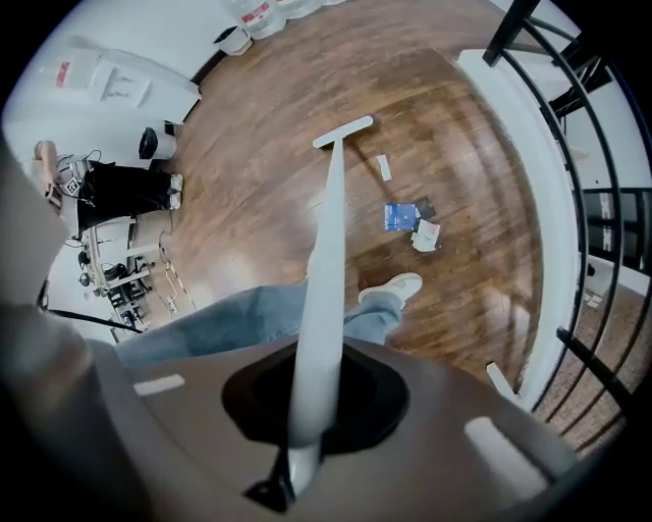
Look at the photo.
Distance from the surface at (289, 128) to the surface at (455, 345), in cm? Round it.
132 cm

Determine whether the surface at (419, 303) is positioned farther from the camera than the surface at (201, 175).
no

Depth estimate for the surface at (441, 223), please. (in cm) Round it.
50 cm

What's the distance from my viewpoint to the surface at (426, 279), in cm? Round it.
56 cm

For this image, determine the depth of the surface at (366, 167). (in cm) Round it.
54 cm

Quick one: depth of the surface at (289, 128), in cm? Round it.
58 cm

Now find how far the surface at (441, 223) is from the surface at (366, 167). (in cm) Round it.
36 cm

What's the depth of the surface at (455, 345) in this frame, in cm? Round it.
57 cm

